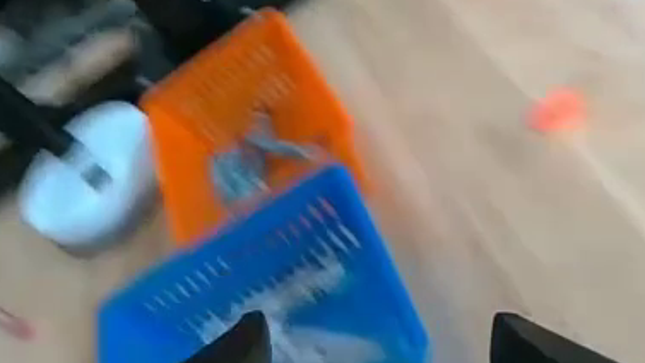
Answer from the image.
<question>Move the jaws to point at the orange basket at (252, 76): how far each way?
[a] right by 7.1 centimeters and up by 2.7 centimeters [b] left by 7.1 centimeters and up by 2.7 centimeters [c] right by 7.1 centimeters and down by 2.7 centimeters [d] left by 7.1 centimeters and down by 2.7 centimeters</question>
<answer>[b]</answer>
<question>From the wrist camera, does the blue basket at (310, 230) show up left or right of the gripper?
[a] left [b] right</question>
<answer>[a]</answer>
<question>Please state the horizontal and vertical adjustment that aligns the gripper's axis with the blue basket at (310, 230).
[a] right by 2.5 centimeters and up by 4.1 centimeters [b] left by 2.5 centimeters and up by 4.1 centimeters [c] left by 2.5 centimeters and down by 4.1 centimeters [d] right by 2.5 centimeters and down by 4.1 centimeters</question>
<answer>[c]</answer>
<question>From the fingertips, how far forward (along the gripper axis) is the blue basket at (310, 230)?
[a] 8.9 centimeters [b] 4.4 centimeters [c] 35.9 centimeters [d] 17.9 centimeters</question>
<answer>[d]</answer>
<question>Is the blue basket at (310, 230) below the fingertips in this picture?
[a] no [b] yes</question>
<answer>[a]</answer>
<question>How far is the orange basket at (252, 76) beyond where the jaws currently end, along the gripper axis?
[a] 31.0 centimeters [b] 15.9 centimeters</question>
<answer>[a]</answer>
